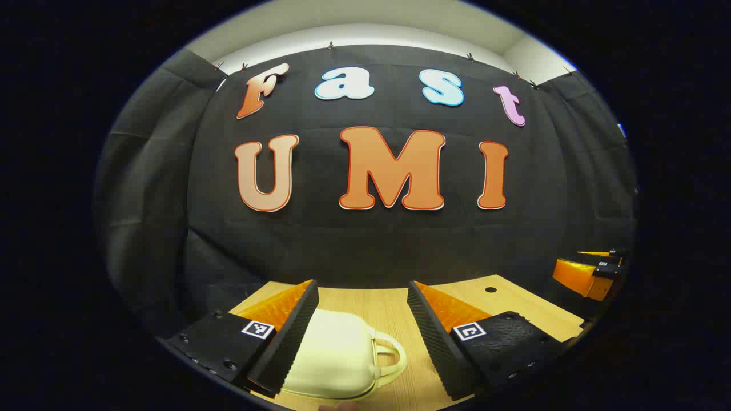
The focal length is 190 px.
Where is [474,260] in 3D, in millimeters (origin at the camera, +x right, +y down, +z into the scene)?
(483, 257, 667)

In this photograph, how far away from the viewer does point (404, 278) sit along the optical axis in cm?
71.3

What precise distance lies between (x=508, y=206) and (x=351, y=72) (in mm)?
928

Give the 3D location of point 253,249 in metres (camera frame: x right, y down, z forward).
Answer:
(-0.492, 0.202, 0.682)

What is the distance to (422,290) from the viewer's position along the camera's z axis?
12.7cm

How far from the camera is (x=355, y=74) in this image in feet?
1.785

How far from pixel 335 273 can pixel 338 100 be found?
794mm

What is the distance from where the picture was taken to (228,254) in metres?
0.675

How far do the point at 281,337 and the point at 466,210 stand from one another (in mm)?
727

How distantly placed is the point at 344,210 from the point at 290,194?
220 mm

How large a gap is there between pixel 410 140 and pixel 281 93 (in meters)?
0.586

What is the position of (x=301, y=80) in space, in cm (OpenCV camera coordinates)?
(-26.8, -61.9, 55.5)

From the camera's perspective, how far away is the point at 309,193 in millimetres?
657

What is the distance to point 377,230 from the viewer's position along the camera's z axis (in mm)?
682

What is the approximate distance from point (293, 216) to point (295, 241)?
4.80 inches

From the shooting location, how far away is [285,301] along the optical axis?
104mm

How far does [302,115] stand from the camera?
23.27 inches

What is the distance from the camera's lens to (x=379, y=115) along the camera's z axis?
23.29 inches
